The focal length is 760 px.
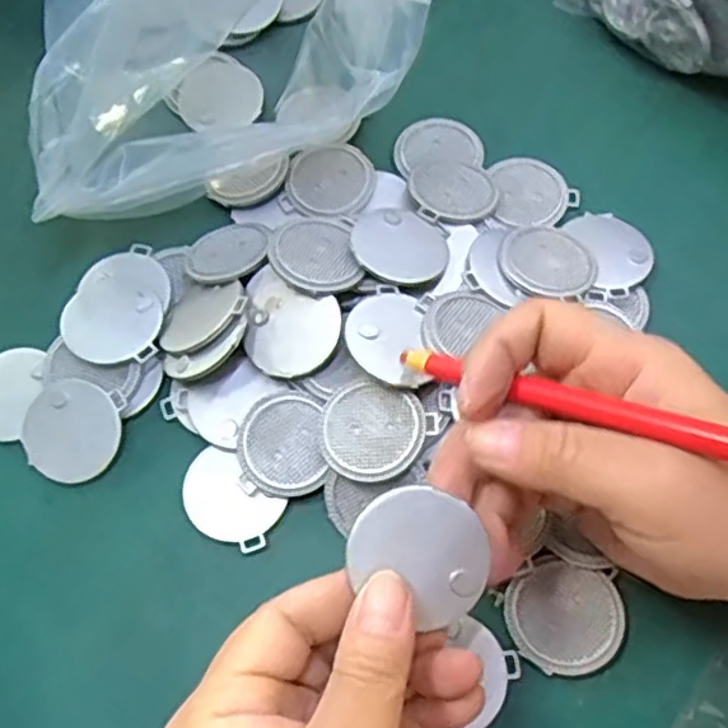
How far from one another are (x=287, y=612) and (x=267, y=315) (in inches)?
5.14

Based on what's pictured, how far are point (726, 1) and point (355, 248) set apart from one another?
0.182 metres

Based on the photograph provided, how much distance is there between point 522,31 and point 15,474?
0.322 metres

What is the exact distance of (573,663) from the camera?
266 mm

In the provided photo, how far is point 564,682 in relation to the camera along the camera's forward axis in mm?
266

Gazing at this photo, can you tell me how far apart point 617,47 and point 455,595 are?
0.955 ft

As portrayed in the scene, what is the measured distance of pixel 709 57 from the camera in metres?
0.340

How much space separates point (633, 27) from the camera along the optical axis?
1.205 feet

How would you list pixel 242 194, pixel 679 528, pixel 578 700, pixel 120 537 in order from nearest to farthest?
pixel 679 528 → pixel 578 700 → pixel 120 537 → pixel 242 194

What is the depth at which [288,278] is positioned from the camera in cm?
30.2

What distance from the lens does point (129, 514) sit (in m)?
0.298

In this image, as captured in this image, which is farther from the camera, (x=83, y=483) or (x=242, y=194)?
(x=242, y=194)

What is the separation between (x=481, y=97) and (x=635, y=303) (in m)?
0.134

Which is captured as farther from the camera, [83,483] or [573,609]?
[83,483]

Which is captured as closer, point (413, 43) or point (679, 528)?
point (679, 528)

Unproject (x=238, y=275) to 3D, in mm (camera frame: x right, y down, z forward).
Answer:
(-52, -37, 316)

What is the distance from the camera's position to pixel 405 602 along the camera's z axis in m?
0.211

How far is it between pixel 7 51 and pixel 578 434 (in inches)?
14.09

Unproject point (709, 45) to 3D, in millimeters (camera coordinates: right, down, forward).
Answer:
(152, -140, 335)

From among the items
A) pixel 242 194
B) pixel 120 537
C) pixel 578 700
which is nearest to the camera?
pixel 578 700

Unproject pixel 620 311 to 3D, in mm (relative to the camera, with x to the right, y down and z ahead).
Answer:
(105, -22, 312)

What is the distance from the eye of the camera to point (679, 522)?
204 mm

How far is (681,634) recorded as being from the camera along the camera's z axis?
271 mm
